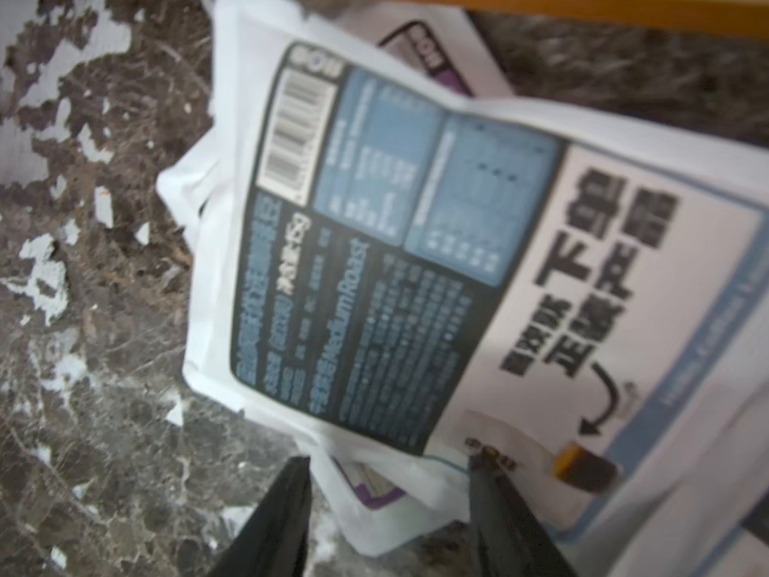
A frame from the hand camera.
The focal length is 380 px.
Operator: Does the grey-blue pouch @ (437, 274) fall outside a 1 inch radius around the gripper's fingertips? Return a boolean.
Robot: true
Operator: Should the loose purple pouch @ (429, 57) go down or up in the frame in order to reach the grey-blue pouch @ (437, 274)?
Robot: down
Operator: Moving forward 0.9 inches, would the gripper's fingertips go farther than the loose purple pouch @ (429, 57)? Return a boolean.
Robot: false
